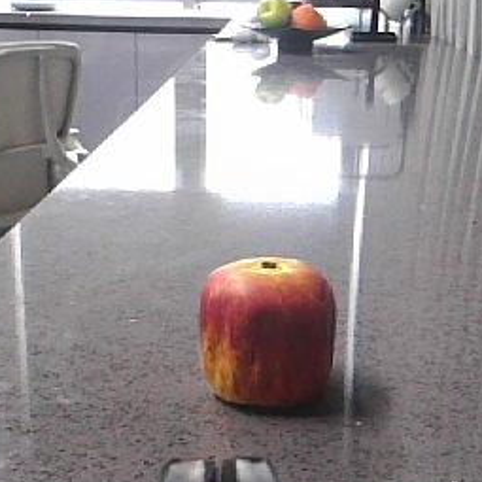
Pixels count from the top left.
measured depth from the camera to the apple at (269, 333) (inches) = 16.4
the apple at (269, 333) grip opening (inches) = 2.4
